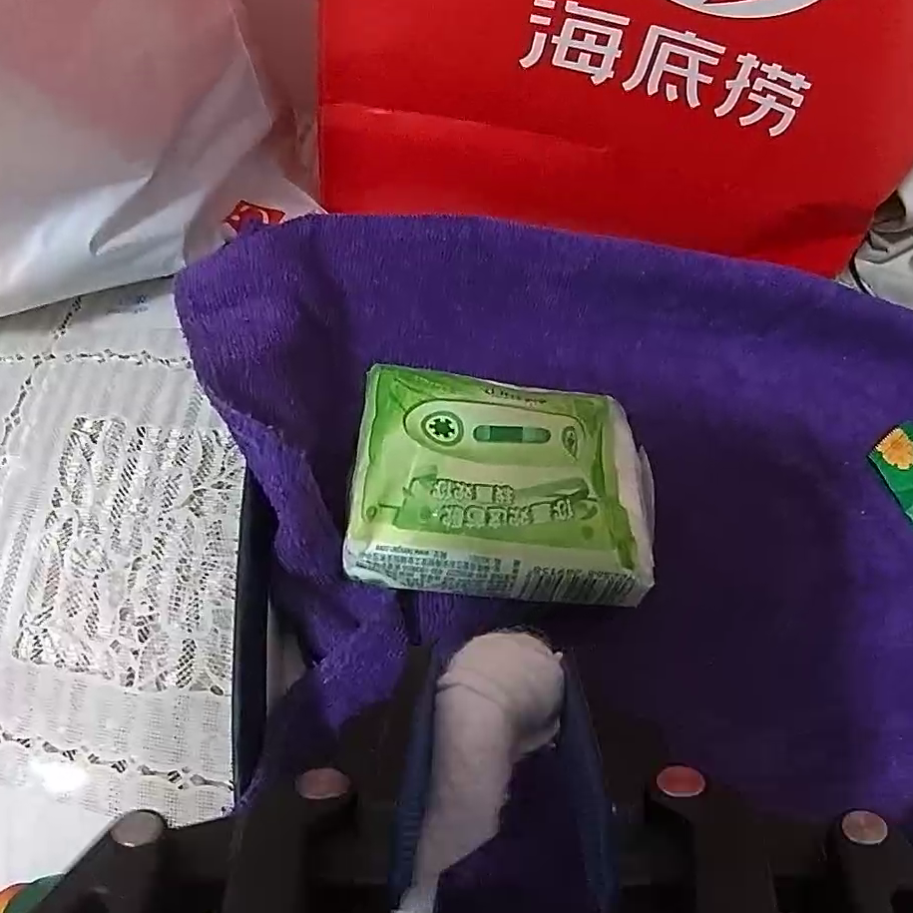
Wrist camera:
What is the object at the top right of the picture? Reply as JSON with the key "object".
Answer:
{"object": "red bag with white Chinese characters"}
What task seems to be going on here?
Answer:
The gripper seems to be moving a piece of soft white material over a purple cloth.
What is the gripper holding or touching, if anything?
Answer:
The gripper has a piece of soft white material between its jaws.
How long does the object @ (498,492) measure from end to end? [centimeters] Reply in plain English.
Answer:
close to 7.4 centimetres
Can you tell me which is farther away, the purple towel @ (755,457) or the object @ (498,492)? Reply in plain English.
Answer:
The purple towel.
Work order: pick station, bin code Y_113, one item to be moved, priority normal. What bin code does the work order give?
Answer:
Y_113
